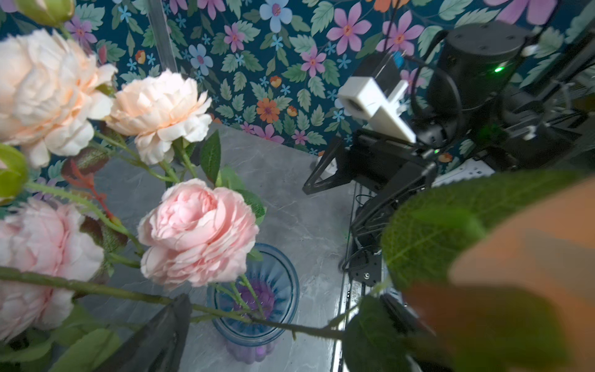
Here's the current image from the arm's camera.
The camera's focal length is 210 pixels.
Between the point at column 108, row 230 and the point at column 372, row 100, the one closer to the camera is the point at column 108, row 230.
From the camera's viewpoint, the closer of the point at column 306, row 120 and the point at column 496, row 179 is the point at column 496, row 179.
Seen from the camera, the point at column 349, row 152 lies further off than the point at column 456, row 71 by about 3.2 inches.
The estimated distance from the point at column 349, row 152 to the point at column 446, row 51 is 5.2 inches.
